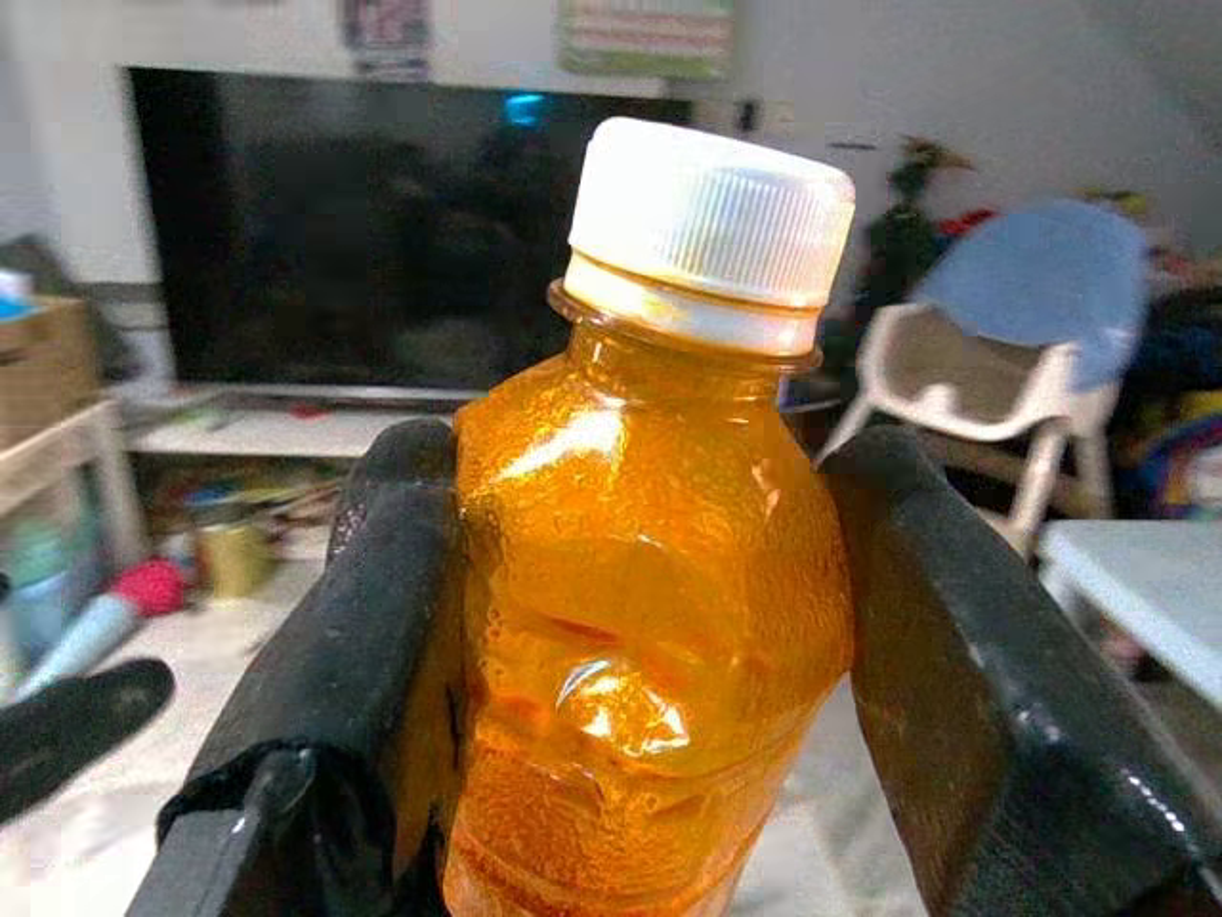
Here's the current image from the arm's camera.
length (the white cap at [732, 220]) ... 1.0in.
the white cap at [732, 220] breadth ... 0.7in.
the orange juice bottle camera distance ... 2.9in.
